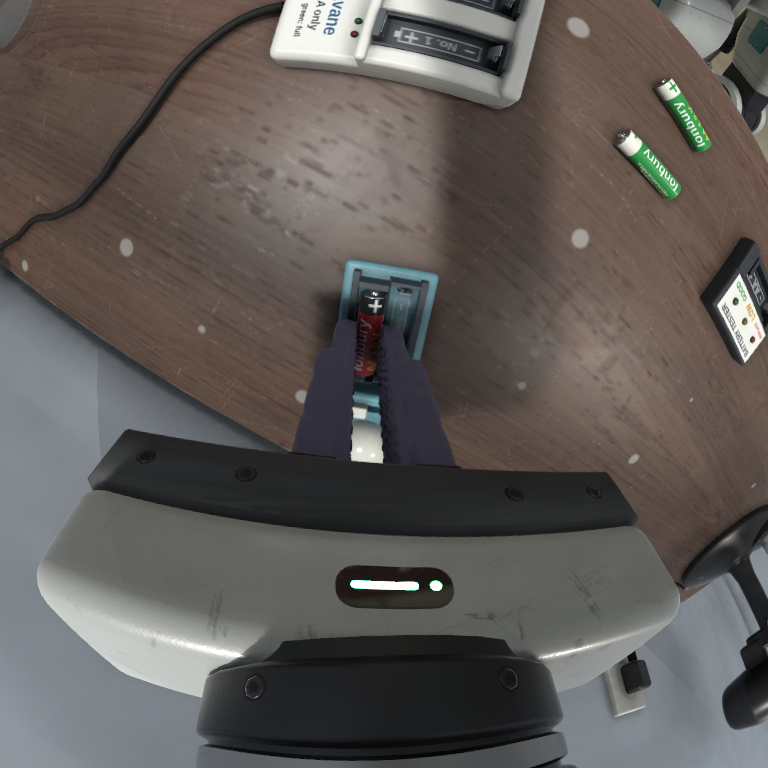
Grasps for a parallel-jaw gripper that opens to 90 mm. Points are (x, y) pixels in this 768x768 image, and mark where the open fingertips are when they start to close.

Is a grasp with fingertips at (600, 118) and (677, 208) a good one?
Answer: Yes

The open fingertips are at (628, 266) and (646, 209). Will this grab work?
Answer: No

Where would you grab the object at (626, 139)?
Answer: [[629, 185], [656, 145]]

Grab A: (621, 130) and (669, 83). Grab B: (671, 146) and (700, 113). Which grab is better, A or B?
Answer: B

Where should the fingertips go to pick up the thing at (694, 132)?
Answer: [[655, 133], [701, 105]]

